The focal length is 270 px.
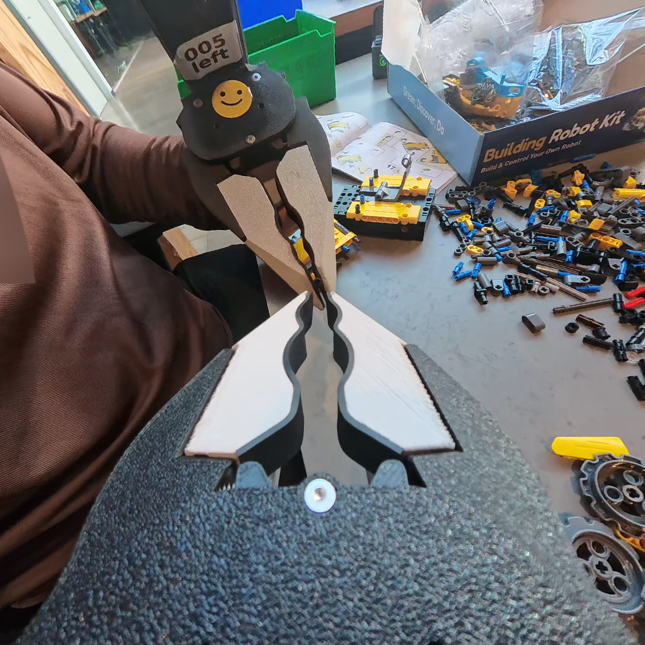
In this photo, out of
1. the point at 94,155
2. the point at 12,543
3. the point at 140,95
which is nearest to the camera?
the point at 12,543

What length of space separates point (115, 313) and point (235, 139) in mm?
187

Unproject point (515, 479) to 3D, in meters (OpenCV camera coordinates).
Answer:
(0.042, 0.034, 0.058)

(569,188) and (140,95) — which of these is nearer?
(569,188)

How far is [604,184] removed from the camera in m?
0.27

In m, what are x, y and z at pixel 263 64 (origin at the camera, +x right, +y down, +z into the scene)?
(-0.037, -0.165, 0.173)

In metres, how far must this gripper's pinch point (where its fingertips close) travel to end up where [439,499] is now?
0.11

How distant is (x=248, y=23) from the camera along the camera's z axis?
2.087 ft

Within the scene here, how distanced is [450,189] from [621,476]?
29.1 centimetres

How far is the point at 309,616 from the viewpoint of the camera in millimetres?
38

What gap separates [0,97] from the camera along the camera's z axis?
0.797 feet

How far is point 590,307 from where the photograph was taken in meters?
0.21

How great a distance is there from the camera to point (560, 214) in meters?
0.27

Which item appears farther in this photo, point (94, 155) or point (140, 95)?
point (140, 95)

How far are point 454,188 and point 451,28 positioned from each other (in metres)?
0.19

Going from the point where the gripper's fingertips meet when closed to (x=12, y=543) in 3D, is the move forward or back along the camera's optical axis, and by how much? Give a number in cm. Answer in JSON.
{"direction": "forward", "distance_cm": 3.0}

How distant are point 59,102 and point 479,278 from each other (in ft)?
1.55

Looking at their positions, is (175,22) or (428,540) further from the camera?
(175,22)

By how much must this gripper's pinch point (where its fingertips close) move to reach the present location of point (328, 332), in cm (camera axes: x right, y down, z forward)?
(0.6, 2.3, 9.7)

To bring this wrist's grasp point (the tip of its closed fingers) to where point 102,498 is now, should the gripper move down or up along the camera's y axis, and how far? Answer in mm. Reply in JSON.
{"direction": "down", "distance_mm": 50}

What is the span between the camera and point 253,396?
77 millimetres

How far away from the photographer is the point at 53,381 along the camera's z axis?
19.9cm

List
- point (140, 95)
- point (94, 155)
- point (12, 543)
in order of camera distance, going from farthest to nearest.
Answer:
point (140, 95) → point (94, 155) → point (12, 543)

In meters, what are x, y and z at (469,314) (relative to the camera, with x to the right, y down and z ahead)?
(0.126, -0.007, 0.233)

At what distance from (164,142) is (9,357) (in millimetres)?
252

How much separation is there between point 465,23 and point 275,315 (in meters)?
0.43

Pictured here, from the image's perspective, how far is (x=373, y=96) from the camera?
505 millimetres
